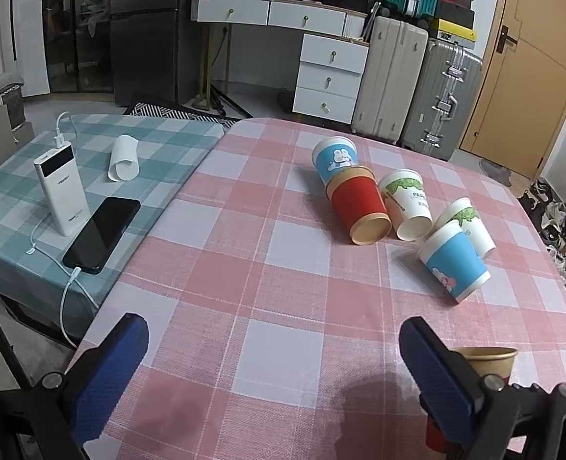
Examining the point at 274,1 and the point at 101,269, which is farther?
the point at 274,1

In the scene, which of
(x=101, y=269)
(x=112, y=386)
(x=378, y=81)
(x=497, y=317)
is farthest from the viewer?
(x=378, y=81)

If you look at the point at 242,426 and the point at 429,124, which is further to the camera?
the point at 429,124

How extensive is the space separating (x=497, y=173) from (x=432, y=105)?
1039mm

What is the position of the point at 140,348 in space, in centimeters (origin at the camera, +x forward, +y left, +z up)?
(10.0, 5.5, -4.6)

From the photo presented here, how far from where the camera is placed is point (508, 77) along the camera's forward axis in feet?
5.397

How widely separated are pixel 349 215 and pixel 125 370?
0.316 meters

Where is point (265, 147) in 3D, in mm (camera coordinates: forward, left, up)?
(536, 31, 150)

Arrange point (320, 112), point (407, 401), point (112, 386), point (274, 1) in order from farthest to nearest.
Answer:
point (320, 112) > point (274, 1) > point (407, 401) > point (112, 386)

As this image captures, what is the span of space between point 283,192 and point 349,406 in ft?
1.001

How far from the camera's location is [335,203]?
39.1 cm

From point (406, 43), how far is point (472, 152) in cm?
129.1

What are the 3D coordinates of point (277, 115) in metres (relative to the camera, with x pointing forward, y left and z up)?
(1.865, 0.034, 0.743)

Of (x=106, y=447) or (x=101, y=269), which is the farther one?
(x=101, y=269)

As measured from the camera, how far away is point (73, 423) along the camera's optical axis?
52 millimetres

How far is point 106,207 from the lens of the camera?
18.47 inches

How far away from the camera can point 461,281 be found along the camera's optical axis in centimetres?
30.3

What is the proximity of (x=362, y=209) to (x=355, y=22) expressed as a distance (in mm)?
1497

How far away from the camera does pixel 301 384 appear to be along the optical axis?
0.239m

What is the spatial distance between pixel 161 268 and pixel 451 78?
1.734 m

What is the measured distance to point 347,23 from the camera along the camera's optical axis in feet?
4.364

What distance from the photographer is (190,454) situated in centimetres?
17.7

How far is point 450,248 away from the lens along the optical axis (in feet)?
1.035
